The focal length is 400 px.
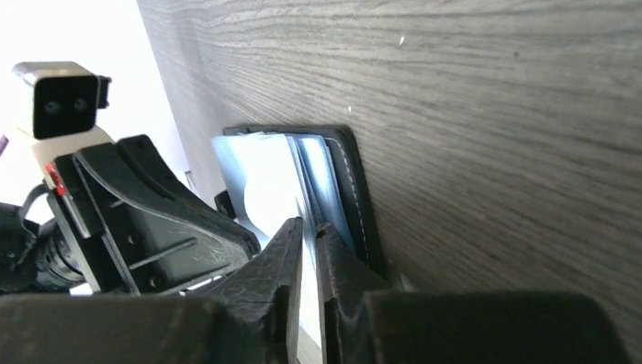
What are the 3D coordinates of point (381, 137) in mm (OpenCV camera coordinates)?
(16, -12, 104)

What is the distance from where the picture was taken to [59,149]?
0.242 metres

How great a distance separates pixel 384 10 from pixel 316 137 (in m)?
0.056

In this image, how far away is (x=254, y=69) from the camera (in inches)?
6.99

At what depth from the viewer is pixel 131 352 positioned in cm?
3.1

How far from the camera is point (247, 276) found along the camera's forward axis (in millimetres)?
90

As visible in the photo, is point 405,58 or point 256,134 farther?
point 256,134

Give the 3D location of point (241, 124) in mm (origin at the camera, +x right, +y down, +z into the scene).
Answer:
(-47, -34, 235)

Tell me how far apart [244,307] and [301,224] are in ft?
0.259

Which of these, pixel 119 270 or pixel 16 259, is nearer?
pixel 119 270

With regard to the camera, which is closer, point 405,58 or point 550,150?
point 550,150

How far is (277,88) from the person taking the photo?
160mm

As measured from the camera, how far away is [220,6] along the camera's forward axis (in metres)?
0.191

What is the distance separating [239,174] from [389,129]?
0.149m

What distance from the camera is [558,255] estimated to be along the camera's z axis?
0.067 metres

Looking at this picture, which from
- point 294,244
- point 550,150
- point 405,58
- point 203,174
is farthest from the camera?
point 203,174

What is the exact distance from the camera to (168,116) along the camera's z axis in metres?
0.625

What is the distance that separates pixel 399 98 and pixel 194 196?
180 mm

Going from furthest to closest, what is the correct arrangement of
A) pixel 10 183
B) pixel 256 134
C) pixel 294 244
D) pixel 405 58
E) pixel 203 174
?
1. pixel 10 183
2. pixel 203 174
3. pixel 256 134
4. pixel 294 244
5. pixel 405 58

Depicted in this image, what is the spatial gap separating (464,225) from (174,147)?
0.627 meters

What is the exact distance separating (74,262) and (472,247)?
0.263 metres

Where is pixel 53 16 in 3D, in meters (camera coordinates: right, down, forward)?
(-0.354, -0.220, 0.516)

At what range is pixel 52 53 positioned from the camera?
530 mm
